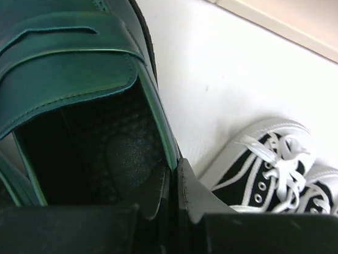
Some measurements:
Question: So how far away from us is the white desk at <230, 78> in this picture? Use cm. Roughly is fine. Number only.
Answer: 32

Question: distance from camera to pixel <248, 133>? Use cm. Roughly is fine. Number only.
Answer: 29

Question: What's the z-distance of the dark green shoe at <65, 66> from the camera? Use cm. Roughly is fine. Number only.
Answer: 12

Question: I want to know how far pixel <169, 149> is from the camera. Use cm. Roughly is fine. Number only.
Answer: 12

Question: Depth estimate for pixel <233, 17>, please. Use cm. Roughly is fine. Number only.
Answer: 32

